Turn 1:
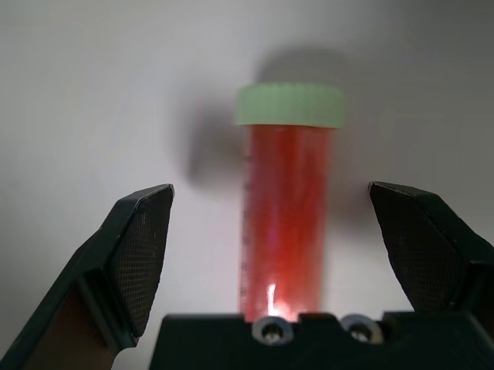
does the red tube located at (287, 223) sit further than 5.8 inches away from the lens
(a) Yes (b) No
b
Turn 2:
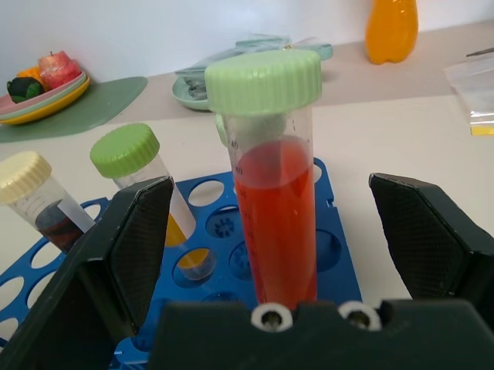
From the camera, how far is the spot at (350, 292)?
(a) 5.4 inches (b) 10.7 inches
a
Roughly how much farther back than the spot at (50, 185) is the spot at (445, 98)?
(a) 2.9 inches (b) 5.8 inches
b
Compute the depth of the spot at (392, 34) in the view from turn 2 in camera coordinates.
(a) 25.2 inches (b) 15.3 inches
b
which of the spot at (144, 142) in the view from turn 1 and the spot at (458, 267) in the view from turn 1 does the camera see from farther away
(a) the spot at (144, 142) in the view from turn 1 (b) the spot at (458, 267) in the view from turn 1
a
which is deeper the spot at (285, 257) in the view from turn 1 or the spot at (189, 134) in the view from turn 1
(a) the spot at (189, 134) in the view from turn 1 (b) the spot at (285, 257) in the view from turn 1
a
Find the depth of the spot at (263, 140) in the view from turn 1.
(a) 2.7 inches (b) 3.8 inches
b
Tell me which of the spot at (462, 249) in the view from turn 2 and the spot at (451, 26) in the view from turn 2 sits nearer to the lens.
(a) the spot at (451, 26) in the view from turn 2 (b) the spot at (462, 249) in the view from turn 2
b
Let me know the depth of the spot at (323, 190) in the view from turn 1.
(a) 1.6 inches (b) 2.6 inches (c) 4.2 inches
c
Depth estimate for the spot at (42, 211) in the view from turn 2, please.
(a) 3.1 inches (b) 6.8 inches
b
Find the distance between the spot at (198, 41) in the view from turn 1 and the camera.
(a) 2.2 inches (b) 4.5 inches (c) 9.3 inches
b
